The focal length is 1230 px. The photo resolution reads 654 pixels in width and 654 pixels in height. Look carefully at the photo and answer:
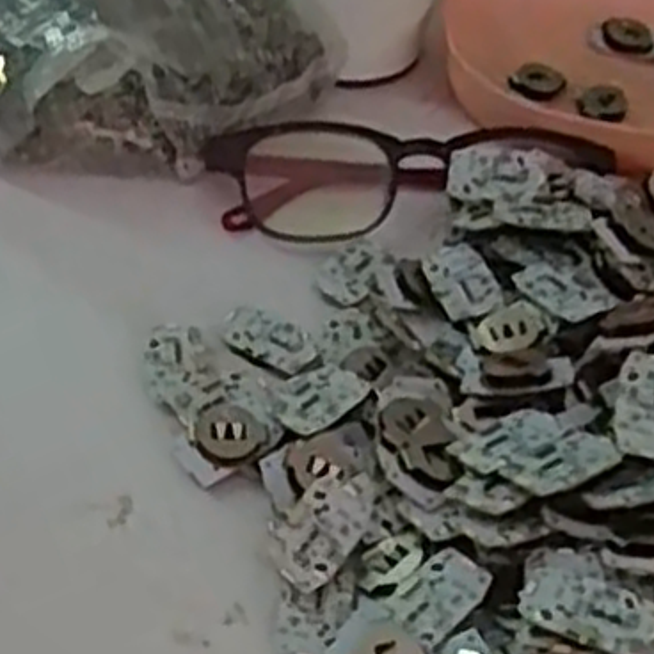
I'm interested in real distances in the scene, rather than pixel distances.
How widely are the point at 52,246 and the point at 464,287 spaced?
13.1cm

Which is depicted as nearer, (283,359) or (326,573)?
(326,573)

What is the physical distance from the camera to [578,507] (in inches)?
11.80

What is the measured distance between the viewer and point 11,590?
30.0 cm

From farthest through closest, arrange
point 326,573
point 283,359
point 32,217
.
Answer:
1. point 32,217
2. point 283,359
3. point 326,573

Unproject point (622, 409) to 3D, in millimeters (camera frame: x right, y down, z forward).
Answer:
(73, 21, 314)

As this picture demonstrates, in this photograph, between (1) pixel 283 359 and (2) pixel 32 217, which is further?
(2) pixel 32 217

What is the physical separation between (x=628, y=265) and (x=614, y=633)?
0.431 ft

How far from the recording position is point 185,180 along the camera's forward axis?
0.428 metres

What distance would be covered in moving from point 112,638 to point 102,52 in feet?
0.627

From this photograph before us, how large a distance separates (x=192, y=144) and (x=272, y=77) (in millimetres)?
38

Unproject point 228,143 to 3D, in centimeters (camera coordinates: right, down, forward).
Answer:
(-3.3, -6.0, 41.6)

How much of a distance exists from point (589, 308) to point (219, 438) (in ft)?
0.375

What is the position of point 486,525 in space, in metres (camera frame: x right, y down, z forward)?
(0.039, 0.048, 0.301)

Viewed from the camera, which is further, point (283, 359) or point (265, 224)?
point (265, 224)

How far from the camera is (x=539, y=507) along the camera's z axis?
301mm

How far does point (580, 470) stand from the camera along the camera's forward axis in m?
0.307

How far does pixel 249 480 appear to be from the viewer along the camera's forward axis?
1.090 ft

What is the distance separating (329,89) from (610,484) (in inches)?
8.51

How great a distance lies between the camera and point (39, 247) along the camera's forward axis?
39.5 cm

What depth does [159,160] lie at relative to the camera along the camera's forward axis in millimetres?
425

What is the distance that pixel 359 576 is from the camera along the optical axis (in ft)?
1.030

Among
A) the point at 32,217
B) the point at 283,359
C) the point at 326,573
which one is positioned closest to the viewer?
the point at 326,573
